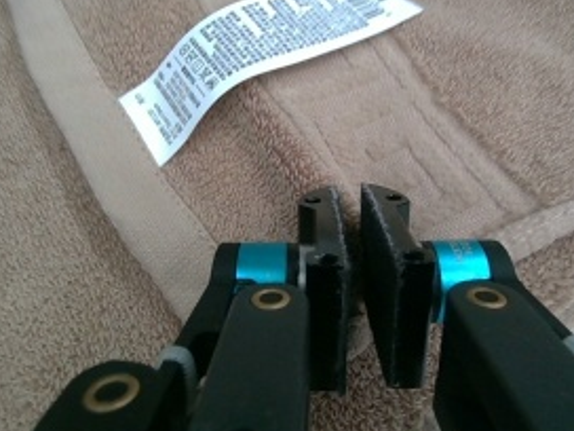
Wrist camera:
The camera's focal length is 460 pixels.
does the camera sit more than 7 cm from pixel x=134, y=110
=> Yes
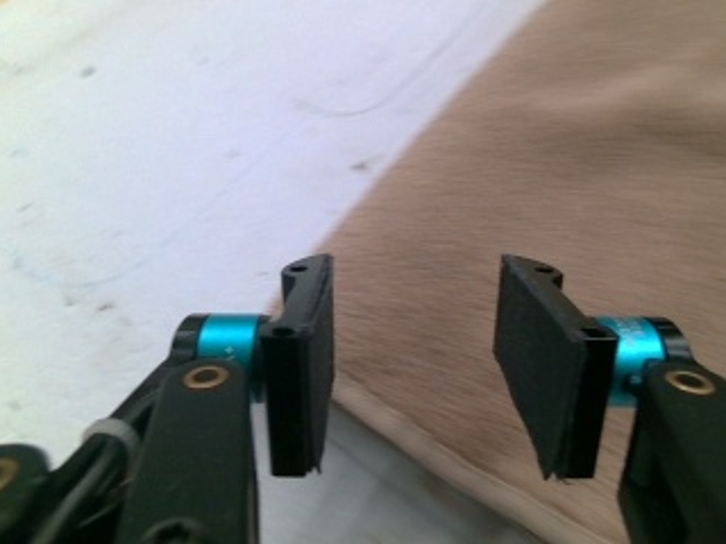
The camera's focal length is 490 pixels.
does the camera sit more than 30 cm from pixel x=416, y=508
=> No
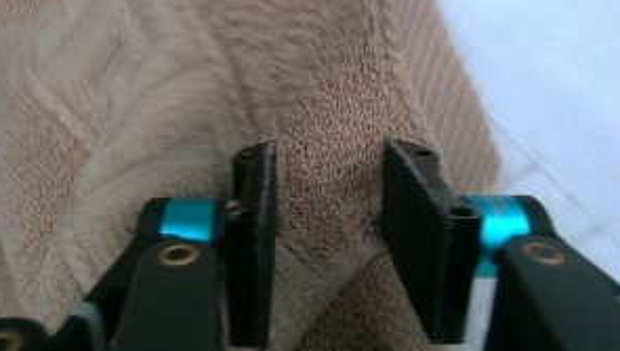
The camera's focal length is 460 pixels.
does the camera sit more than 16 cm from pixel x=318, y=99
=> No
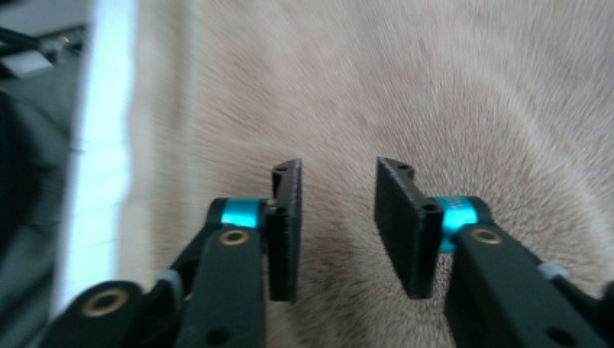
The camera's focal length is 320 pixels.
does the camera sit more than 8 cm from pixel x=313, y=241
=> Yes
